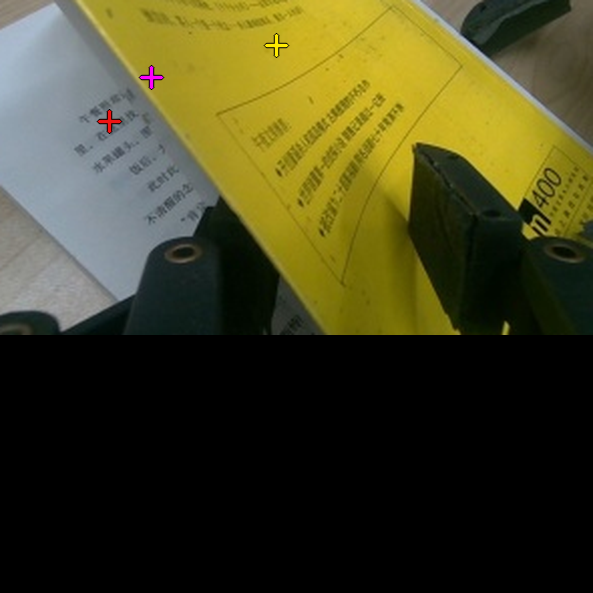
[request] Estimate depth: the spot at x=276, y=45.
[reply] ~12.8 cm
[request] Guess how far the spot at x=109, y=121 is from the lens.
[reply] ~13.7 cm
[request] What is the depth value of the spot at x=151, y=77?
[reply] ~9.4 cm
